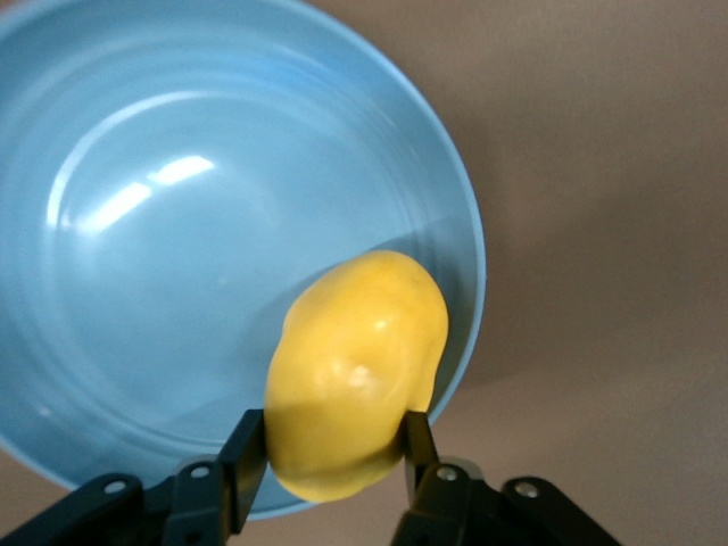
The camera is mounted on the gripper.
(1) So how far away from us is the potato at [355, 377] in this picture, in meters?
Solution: 0.137
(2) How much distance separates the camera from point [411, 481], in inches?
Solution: 5.2
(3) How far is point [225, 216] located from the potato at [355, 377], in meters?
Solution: 0.082
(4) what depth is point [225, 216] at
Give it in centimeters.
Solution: 17.1
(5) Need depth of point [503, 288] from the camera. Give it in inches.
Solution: 7.4
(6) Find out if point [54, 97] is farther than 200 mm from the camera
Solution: No.
